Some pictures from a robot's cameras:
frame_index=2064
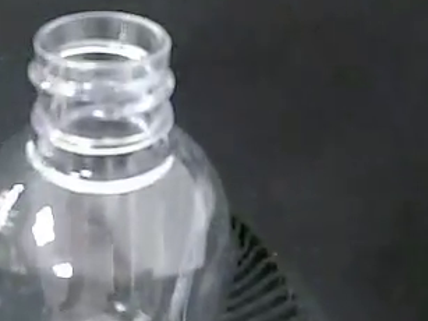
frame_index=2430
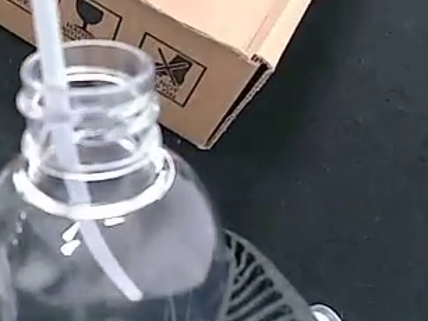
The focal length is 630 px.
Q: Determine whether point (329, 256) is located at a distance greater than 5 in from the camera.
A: Yep
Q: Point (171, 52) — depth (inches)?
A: Depth: 8 in.
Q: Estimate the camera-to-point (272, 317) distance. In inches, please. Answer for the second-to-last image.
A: Approximately 4 in.
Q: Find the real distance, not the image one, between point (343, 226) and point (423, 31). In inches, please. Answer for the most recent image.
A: My estimate is 5 in.
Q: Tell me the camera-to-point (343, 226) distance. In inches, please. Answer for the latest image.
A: It's about 9 in away.
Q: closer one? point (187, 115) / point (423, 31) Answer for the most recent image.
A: Point (187, 115) sits closer.
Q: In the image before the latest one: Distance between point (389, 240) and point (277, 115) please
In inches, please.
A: I'd say 2 in.
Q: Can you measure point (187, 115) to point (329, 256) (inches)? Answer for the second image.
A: They're about 3 in apart.
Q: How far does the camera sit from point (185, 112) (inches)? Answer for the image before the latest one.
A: Point (185, 112) sits about 8 in away.
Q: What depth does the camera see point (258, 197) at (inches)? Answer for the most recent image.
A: Point (258, 197) sits about 9 in away.
